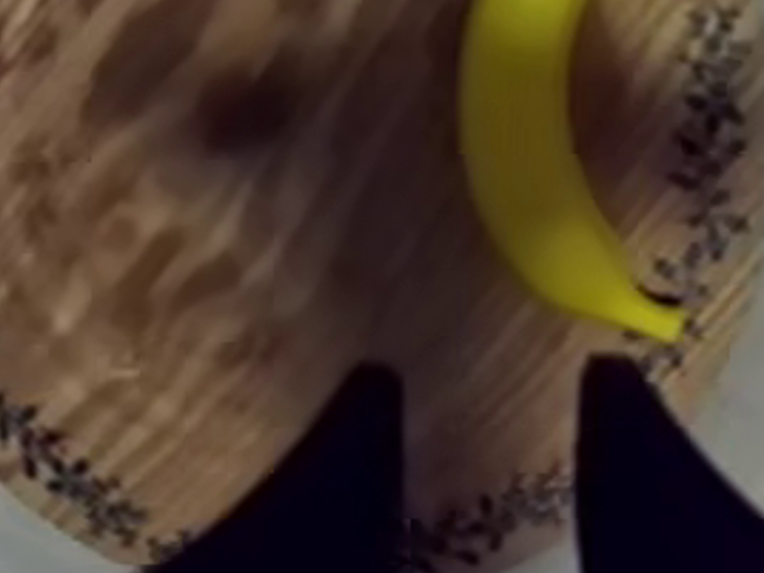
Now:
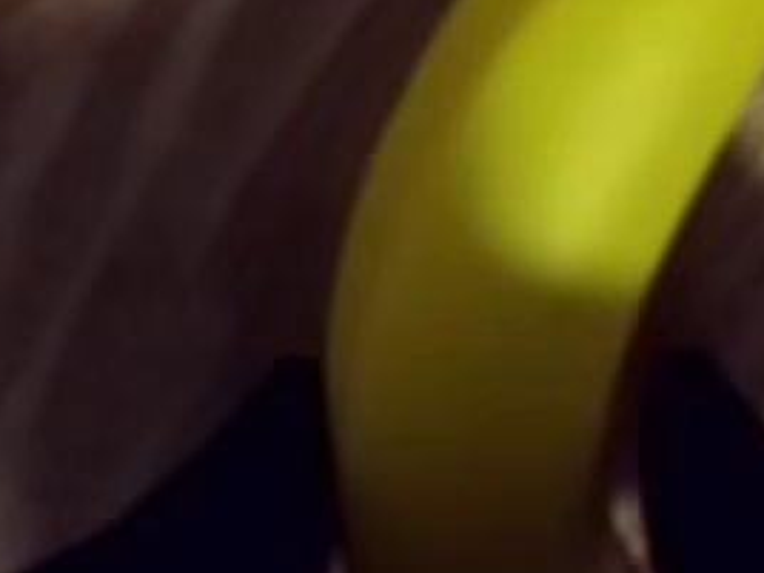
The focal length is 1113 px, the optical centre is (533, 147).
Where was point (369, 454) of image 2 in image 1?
[481, 50]
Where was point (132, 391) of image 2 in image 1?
[384, 95]
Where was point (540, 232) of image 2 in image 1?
out of view
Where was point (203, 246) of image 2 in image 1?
[421, 30]
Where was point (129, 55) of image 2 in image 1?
out of view
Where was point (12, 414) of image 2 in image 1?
[328, 106]
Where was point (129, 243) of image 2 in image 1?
[391, 28]
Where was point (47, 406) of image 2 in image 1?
[345, 102]
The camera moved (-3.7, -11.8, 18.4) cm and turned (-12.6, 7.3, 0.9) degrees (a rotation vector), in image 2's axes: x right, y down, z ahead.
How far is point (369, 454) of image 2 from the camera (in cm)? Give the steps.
Same point in image 1: (481, 50)
Lens distortion: too large to triangulate
Estimated depth ≈ 9.8 cm
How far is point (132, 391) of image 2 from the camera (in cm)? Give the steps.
Same point in image 1: (384, 95)
Lens distortion: too large to triangulate
Estimated depth ≈ 13.2 cm
